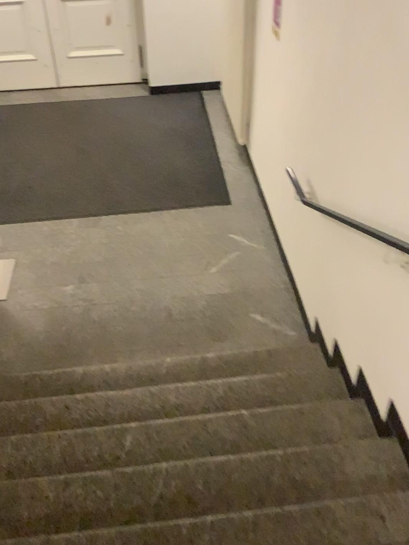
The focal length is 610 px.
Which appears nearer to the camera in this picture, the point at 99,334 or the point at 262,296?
the point at 99,334

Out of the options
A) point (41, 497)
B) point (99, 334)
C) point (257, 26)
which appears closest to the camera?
point (41, 497)

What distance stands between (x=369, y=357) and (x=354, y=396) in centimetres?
29

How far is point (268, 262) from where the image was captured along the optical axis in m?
4.11

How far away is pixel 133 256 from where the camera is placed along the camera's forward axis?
417cm

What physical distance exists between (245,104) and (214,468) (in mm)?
3243

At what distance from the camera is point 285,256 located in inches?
152

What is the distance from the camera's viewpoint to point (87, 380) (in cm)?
314

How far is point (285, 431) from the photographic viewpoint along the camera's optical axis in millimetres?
2591

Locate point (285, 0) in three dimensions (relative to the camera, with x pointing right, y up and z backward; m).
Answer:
(0.43, 1.43, -3.12)

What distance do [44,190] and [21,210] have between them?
32 cm

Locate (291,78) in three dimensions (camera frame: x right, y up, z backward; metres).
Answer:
(0.47, 1.06, -3.26)

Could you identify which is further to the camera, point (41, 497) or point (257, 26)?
point (257, 26)

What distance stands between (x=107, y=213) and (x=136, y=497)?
2676 millimetres

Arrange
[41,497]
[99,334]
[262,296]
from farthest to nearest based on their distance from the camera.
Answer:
[262,296] → [99,334] → [41,497]

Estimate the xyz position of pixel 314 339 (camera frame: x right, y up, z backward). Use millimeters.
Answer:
(623, -378, -3488)

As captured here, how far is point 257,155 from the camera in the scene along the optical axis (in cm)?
462

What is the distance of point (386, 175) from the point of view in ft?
7.15

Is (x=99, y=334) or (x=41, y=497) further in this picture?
(x=99, y=334)

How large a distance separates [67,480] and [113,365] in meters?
0.98

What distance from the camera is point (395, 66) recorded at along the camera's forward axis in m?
2.02

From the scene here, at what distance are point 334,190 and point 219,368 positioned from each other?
110 centimetres

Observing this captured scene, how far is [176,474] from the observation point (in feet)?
7.65
